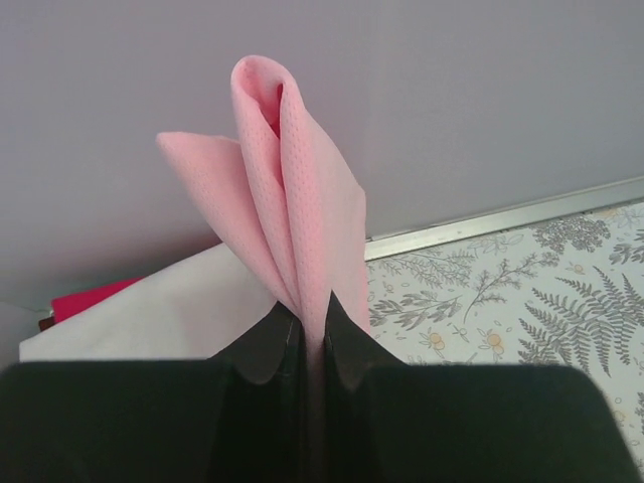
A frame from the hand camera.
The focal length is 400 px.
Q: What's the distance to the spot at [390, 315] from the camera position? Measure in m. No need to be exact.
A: About 0.41 m.
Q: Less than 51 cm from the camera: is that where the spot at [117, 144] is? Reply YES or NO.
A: YES.
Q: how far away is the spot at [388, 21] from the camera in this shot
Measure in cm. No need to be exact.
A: About 20 cm.
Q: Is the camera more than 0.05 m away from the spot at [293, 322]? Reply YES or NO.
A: YES.
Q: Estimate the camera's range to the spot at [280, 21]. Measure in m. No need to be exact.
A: About 0.19 m.
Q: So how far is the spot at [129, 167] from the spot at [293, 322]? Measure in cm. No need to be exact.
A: About 21 cm.
